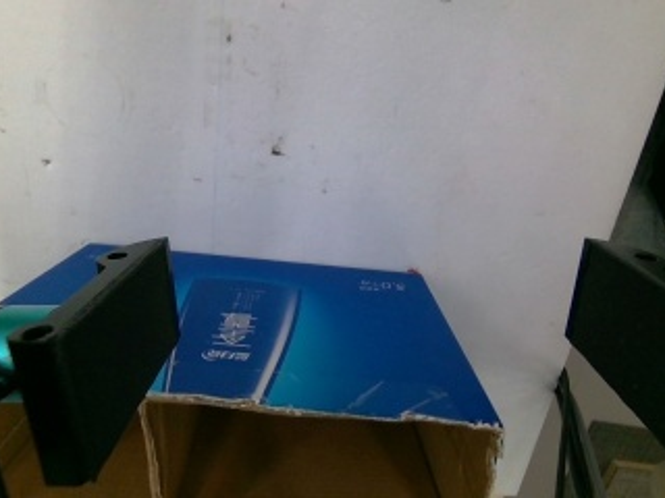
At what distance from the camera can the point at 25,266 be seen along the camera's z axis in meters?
0.332

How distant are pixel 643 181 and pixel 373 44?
13.57 inches

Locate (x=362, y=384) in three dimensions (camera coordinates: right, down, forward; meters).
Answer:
(0.014, 0.063, 0.208)

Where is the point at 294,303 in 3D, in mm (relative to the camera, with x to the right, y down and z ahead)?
(-24, 34, 277)

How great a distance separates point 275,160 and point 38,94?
15.8cm

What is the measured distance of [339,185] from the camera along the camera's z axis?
0.323m

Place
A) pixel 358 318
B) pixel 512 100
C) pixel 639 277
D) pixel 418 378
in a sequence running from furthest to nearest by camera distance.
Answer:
pixel 512 100 → pixel 358 318 → pixel 418 378 → pixel 639 277

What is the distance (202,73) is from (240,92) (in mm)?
26

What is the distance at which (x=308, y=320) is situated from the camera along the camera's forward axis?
259mm

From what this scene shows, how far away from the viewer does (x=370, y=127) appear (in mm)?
310

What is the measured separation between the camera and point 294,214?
32.9 centimetres

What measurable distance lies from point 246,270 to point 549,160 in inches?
9.14

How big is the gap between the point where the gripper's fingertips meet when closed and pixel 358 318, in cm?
16.0

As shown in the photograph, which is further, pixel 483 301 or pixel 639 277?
pixel 483 301

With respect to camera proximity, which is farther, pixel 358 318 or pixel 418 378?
pixel 358 318

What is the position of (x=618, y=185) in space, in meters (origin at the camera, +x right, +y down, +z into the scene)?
(0.214, -0.047, 0.336)

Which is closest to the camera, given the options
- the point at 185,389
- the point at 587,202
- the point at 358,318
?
the point at 185,389

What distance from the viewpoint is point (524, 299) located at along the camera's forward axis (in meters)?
0.367

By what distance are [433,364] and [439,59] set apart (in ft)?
0.645

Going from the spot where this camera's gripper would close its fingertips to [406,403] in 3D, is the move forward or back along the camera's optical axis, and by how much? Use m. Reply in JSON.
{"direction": "forward", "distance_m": 0.086}

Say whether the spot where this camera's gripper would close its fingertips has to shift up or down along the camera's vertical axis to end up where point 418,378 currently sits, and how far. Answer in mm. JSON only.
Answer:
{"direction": "down", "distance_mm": 55}

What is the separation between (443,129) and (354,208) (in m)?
0.083

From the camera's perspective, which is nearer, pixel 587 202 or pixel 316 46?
pixel 316 46

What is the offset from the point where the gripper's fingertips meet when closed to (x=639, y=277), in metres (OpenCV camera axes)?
(0.044, -0.003, -0.035)

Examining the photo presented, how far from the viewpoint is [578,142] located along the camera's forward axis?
0.322 meters

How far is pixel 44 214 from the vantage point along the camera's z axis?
31.9 cm

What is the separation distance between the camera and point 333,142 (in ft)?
1.024
